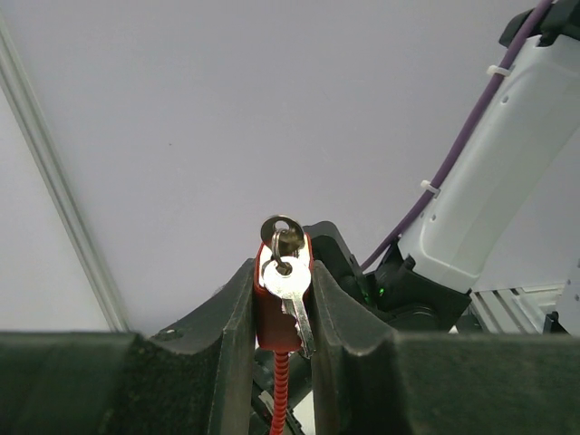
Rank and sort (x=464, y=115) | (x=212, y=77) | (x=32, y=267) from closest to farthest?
(x=464, y=115) → (x=212, y=77) → (x=32, y=267)

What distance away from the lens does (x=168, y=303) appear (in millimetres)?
752

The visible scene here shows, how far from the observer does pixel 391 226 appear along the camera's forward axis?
62.0cm

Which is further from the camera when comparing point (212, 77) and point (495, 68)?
point (212, 77)

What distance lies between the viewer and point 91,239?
2.365 feet

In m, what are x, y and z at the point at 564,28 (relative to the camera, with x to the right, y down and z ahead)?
(0.156, -0.111, 0.201)

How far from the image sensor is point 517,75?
222 millimetres

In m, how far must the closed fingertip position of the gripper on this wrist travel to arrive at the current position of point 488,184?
0.175

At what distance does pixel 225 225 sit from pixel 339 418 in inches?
24.50

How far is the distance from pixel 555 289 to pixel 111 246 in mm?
837

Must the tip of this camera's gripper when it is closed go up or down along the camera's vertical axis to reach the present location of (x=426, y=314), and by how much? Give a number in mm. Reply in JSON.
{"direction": "down", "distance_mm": 52}

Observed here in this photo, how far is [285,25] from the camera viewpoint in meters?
0.528

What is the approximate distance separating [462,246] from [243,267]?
0.634 ft

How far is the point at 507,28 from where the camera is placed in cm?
26.3

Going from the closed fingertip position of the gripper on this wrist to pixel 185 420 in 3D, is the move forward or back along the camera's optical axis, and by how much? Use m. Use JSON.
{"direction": "back", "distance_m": 0.094}

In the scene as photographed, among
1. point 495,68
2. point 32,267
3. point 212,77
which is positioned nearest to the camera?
point 495,68

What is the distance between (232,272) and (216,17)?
44.6 cm

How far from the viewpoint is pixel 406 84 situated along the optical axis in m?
0.534

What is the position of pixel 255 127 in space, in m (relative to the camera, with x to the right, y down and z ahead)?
(-0.062, -0.159, 0.593)

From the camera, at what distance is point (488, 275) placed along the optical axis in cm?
62.9

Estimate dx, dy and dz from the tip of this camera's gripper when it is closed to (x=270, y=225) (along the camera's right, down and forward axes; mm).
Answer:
(-4, -17, -27)

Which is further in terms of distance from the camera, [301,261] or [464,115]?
[464,115]

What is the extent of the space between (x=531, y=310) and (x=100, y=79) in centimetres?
81.4

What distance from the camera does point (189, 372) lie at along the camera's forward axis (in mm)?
47

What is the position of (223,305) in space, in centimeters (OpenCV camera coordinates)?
(-1.8, 2.2, 9.4)

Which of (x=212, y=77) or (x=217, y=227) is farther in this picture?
(x=217, y=227)

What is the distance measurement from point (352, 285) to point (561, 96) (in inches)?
7.29
